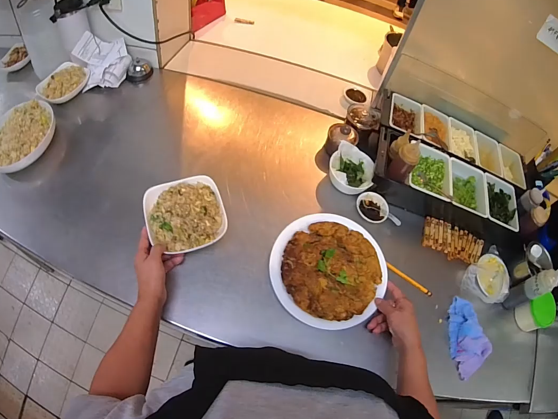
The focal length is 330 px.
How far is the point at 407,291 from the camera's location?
2.036 feet

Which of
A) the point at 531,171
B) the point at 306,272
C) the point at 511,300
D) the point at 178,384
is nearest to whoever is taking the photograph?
the point at 178,384

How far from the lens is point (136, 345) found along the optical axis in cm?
41.2

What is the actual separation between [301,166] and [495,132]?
572mm

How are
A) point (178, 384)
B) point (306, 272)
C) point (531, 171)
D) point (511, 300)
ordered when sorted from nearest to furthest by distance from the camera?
point (178, 384)
point (306, 272)
point (511, 300)
point (531, 171)

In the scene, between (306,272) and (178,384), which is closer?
(178,384)

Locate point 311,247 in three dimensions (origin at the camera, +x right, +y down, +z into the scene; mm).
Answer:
(61, 71, 606)

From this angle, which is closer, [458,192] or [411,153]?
[411,153]

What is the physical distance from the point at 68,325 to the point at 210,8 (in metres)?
1.472

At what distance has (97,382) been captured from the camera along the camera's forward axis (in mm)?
359

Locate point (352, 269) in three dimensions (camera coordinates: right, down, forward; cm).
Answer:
(13.9, 11.4, 60.0)

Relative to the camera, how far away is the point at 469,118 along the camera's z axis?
0.752 metres

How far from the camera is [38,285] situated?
4.121ft

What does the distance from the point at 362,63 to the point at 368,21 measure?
1.117 feet

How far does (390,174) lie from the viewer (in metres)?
0.653

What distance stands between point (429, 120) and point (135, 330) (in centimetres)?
82.4

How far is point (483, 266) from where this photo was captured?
641mm

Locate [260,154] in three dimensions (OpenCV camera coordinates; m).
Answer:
(-0.042, -0.124, 0.731)

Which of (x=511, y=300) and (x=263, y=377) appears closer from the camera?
(x=263, y=377)

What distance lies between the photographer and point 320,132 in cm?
79.6

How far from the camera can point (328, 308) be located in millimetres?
553

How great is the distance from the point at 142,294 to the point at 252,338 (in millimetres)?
203

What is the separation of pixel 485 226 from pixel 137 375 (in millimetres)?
803
